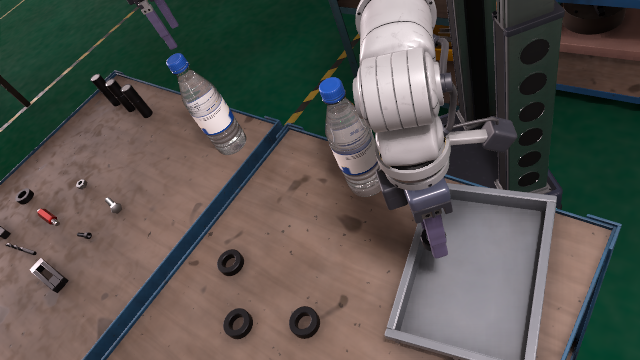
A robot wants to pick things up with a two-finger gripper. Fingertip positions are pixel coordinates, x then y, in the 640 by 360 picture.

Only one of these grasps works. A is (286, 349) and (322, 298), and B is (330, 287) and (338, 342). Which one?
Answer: A

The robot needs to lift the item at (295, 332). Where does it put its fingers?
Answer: [[289, 340], [322, 307]]

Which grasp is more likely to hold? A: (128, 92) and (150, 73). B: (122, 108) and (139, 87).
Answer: B

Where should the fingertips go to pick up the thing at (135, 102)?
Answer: [[125, 104], [142, 92]]

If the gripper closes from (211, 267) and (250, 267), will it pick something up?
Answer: Yes

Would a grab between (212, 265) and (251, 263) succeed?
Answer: Yes

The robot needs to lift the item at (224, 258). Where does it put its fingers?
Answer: [[216, 279], [246, 249]]

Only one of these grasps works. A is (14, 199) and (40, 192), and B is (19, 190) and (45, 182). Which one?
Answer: A

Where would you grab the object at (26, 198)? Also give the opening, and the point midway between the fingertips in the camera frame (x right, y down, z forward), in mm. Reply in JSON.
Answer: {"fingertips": [[15, 208], [36, 187]], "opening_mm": 59, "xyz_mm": [-649, 39, 1035]}

